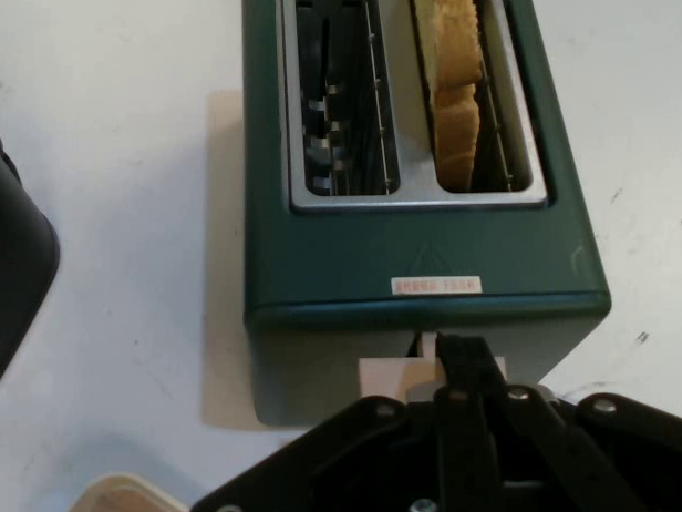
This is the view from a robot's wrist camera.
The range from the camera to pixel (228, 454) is 14 inches.
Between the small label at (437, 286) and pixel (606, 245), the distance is 9 inches.
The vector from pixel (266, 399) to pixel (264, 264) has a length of 4 inches.
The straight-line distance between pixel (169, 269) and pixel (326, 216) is 7 inches.
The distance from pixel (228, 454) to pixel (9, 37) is 13 inches.
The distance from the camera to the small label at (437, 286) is 9 inches.
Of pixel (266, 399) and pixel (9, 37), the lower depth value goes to pixel (266, 399).
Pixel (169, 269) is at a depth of 15 inches.
